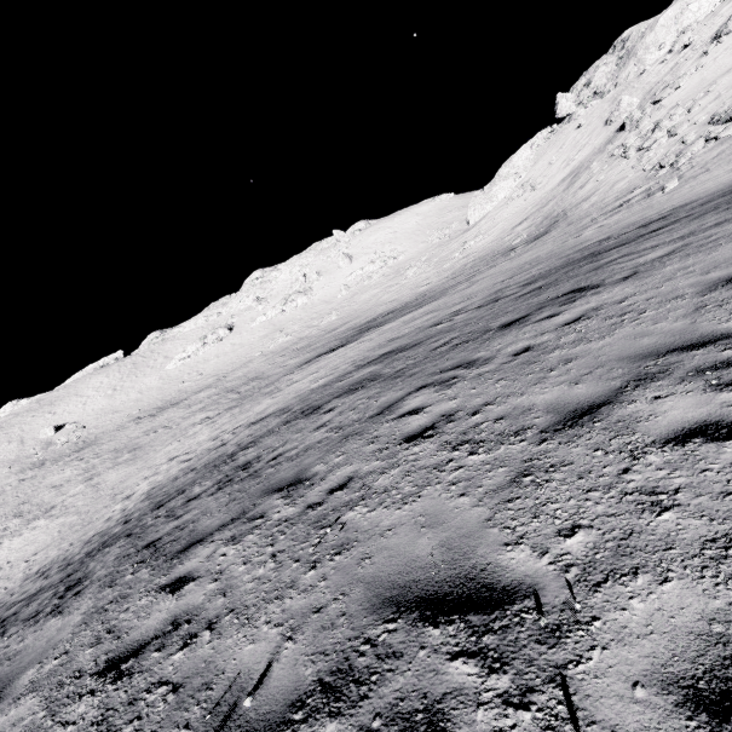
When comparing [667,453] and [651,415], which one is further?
[651,415]

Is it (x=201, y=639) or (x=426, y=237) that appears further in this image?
(x=426, y=237)

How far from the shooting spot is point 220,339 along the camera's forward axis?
67.7m

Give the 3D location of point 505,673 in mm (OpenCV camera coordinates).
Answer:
(739, 1632, 2043)

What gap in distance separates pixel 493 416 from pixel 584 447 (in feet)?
5.08

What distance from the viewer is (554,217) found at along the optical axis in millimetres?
35305

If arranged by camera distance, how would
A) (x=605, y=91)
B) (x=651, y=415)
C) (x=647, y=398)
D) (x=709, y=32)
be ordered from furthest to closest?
(x=605, y=91) > (x=709, y=32) > (x=647, y=398) > (x=651, y=415)

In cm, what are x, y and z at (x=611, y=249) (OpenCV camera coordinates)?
(850, -402, 1335)

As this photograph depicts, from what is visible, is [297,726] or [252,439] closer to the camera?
[297,726]

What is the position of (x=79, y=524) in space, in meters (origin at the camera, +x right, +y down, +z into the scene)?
(-17.39, 9.61, 23.58)

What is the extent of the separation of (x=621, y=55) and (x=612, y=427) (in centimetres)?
6362

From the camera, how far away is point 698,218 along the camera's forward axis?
11.8 meters

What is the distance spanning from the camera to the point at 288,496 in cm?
580

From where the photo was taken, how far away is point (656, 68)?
39317mm

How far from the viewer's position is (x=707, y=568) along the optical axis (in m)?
2.09

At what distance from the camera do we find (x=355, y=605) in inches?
118

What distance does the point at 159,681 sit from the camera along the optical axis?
327cm

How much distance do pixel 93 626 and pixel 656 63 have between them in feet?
196

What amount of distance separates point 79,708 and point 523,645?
3962 millimetres

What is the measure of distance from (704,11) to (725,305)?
55155mm

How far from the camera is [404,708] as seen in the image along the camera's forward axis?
210cm

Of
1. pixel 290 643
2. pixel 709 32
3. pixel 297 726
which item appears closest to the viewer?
pixel 297 726

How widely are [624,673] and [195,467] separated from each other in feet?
51.1
